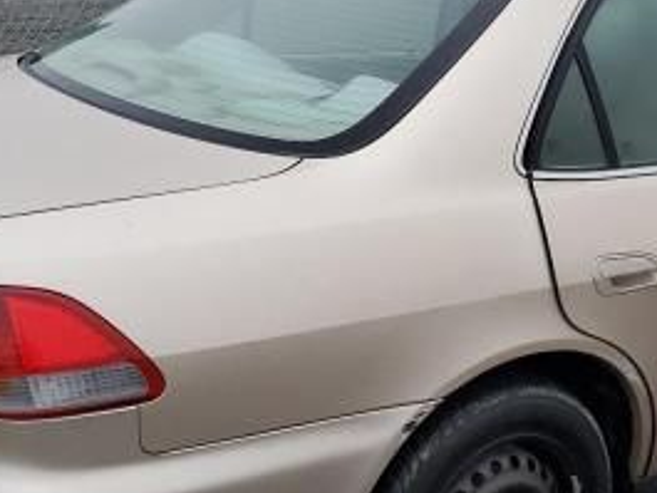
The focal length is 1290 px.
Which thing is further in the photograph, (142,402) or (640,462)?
(640,462)

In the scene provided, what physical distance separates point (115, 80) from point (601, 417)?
137 cm

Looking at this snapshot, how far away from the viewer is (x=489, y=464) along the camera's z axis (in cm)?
270

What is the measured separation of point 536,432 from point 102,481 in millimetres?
953

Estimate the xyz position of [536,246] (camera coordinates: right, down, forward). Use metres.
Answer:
(0.42, 0.00, 2.61)

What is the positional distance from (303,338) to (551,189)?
671 millimetres

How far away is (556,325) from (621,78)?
641 mm

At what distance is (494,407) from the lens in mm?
2623

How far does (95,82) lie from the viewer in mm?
3083

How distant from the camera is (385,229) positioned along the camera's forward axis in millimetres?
2452

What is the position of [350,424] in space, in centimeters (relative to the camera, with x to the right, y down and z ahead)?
(4, 33, 242)

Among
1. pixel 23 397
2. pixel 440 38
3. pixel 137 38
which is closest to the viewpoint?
pixel 23 397

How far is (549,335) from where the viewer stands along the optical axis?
103 inches

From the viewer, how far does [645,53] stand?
298 centimetres

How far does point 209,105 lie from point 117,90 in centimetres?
27

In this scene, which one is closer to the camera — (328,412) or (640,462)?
(328,412)

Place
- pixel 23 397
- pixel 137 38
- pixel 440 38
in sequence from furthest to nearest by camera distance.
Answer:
1. pixel 137 38
2. pixel 440 38
3. pixel 23 397

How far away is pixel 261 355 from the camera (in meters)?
2.30

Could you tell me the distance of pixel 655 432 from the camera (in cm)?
293

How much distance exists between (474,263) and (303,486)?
54cm

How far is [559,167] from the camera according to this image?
8.90ft

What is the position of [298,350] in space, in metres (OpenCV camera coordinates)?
(-0.05, 0.18, 2.33)

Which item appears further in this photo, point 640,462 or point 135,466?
point 640,462
